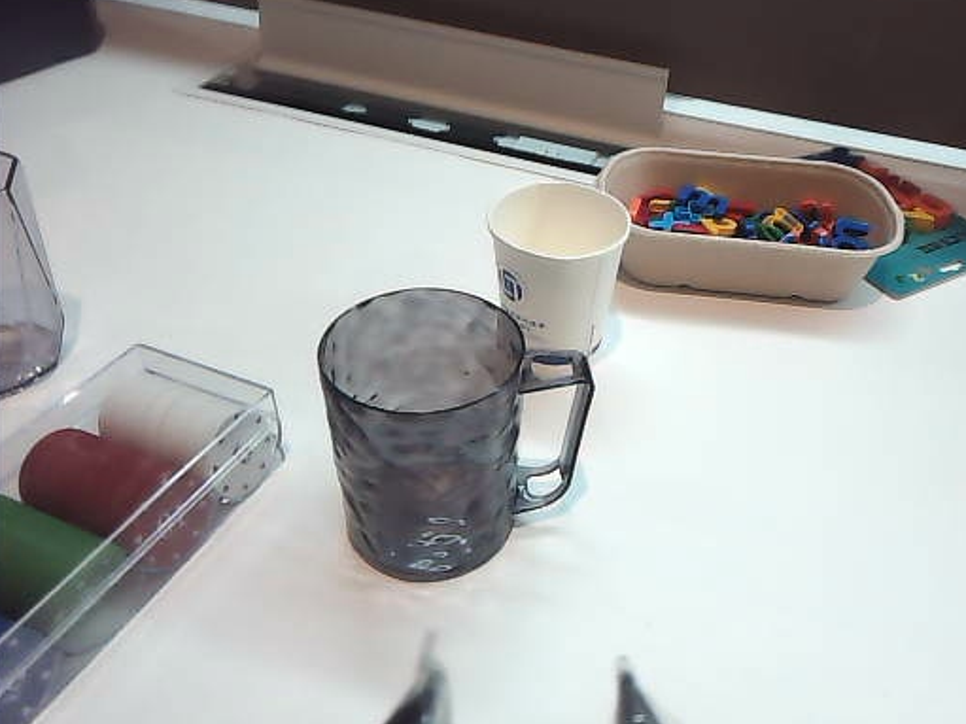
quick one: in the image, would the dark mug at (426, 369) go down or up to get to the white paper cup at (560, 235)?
up
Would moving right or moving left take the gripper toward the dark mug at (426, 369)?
left
